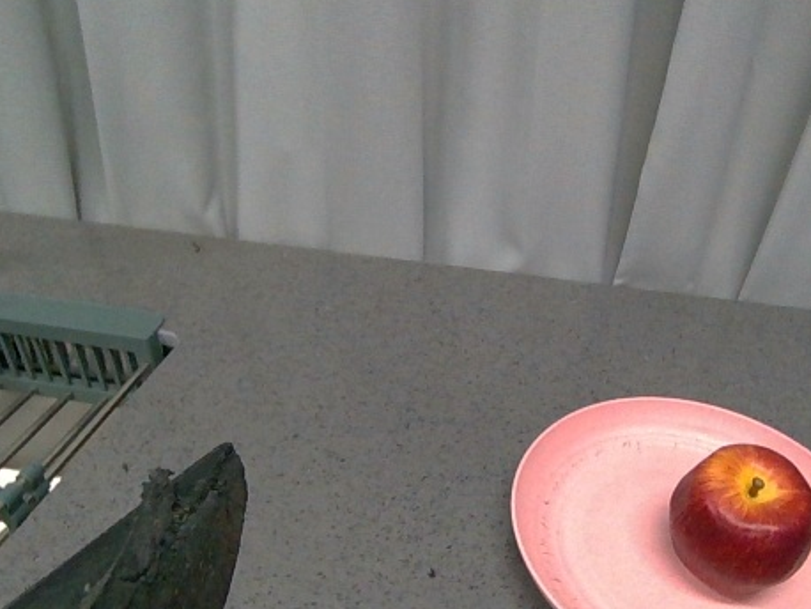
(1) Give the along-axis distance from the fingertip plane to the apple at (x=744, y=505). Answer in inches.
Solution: 8.1
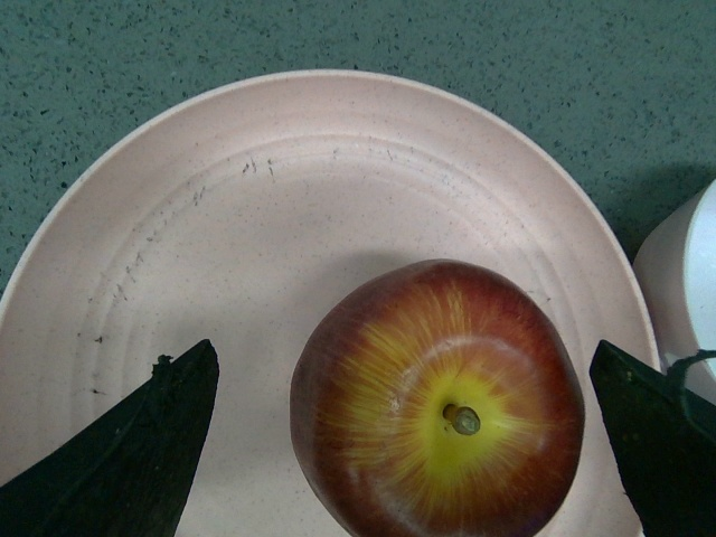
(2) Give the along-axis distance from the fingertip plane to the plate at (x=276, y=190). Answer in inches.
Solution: 3.7
